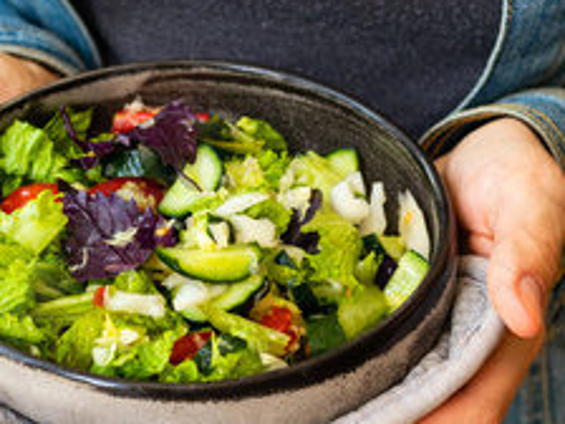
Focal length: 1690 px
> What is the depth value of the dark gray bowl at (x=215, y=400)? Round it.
About 63 centimeters.
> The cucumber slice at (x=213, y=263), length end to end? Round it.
About 4 centimeters.
